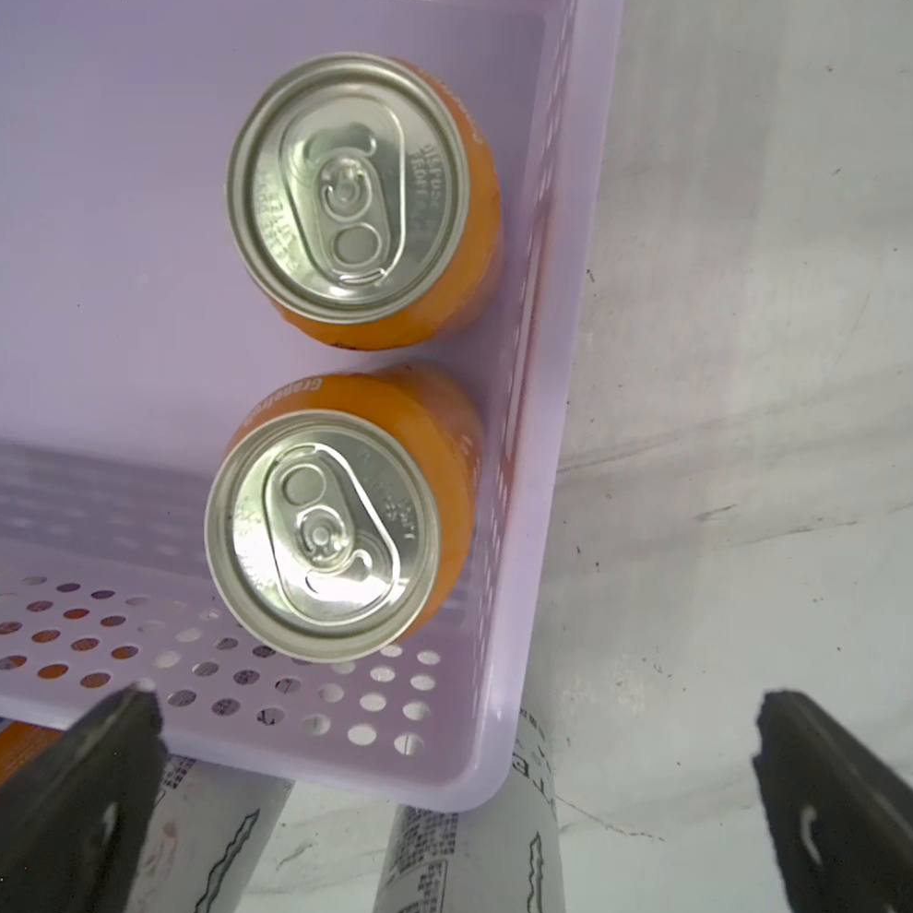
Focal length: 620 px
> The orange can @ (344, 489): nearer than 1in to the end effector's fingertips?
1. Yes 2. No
2
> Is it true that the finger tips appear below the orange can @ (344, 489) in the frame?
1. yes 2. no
1
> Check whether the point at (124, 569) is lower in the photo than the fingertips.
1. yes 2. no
2
